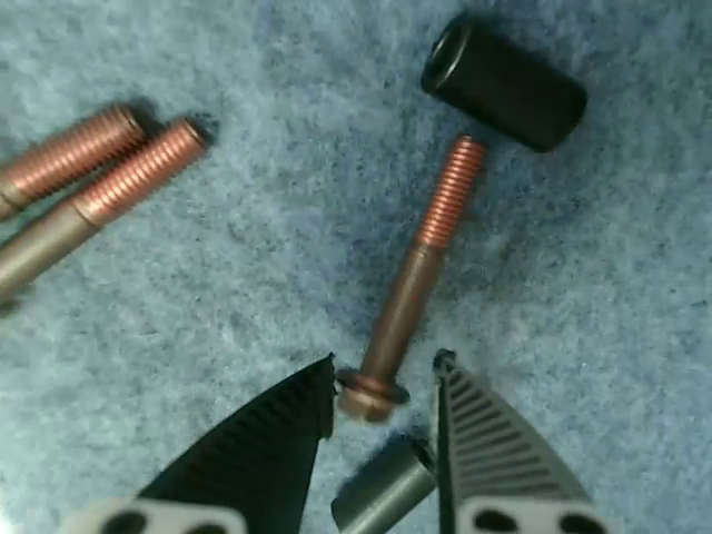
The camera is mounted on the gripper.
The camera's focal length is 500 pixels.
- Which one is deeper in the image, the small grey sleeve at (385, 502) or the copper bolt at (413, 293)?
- the small grey sleeve
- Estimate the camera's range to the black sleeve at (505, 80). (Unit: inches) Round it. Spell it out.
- four inches
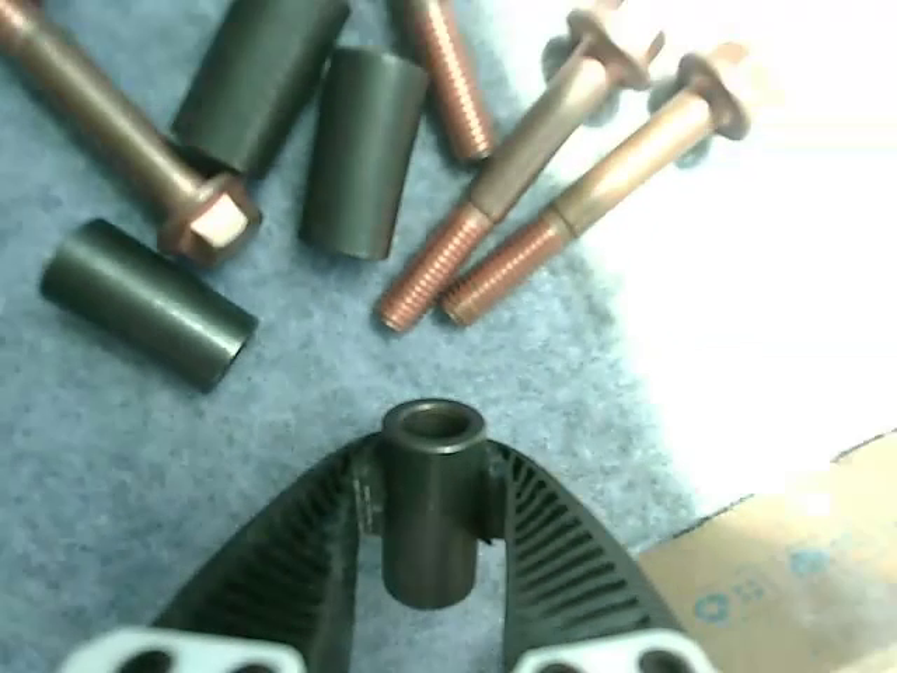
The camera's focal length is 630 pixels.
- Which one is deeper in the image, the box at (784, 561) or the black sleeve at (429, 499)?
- the box
